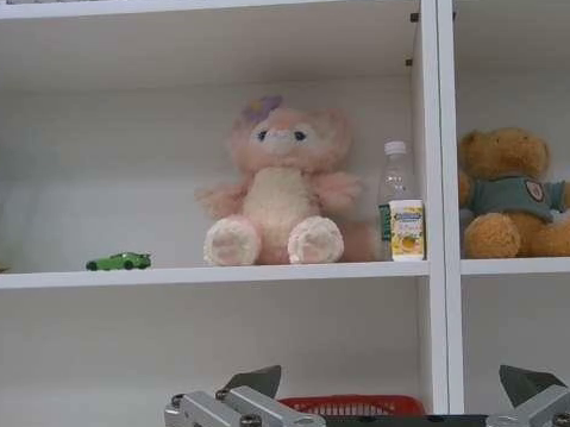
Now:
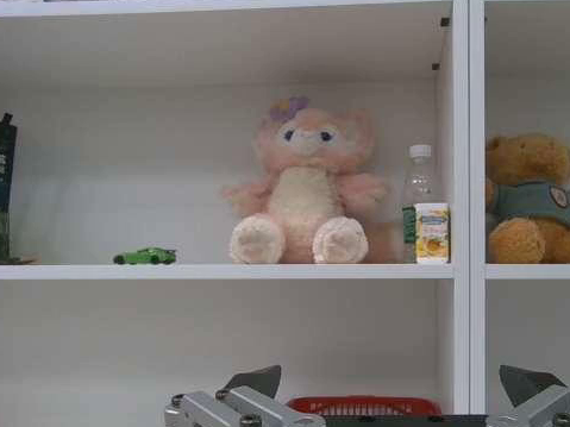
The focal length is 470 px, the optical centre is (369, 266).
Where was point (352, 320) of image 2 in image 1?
[333, 320]
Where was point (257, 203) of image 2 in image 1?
[232, 205]
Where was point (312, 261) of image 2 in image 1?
[287, 261]
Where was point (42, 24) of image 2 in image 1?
[2, 26]
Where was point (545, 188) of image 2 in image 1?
[521, 182]
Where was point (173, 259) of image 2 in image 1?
[147, 264]
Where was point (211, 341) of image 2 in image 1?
[191, 346]
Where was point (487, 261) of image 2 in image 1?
[462, 256]
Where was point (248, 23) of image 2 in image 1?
[215, 22]
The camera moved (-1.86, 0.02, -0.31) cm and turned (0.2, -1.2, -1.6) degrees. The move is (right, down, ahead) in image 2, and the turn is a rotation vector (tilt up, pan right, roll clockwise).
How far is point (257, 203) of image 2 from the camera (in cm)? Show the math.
Match in image 1: (232, 205)
Lens distortion: small
Without the rotation = (232, 205) rotated by (-0.2, 1.2, 1.6) degrees = (244, 203)
Parallax in x = 244 - 257 = -13 px
Pixels from centre = 244 - 369 = -125 px
Depth = (focal length · move right - pixels from centre · move ahead) / parallax = (470 · (-1.86) - (-125) · (-0.31)) / (-13) = (-874.2 - 38.75) / (-13) = -912.95 / (-13) = 70.2 cm
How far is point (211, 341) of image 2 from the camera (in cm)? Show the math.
Match in image 1: (191, 346)
Lens distortion: small
Without the rotation = (191, 346) rotated by (-0.2, 1.2, 1.6) degrees = (200, 342)
Parallax in x = 200 - 211 = -11 px
Pixels from centre = 200 - 369 = -169 px
Depth = (focal length · move right - pixels from centre · move ahead) / parallax = (470 · (-1.86) - (-169) · (-0.31)) / (-11) = (-874.2 - 52.39) / (-11) = -926.59 / (-11) = 84.2 cm
